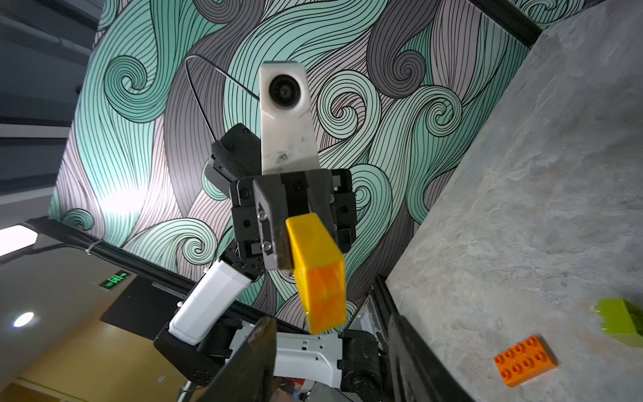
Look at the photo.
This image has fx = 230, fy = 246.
Point (382, 132) has a depth from the camera of 24.7 inches.
In the depth comparison of point (556, 55) and point (563, 110), the closer one is point (563, 110).
Point (312, 308) has a depth from the camera of 3.6 inches.
The distance between the lens and point (540, 375) is 10.4 inches.
The picture puts point (582, 280) at a depth of 10.5 inches.
The depth at point (358, 157) is 25.2 inches.
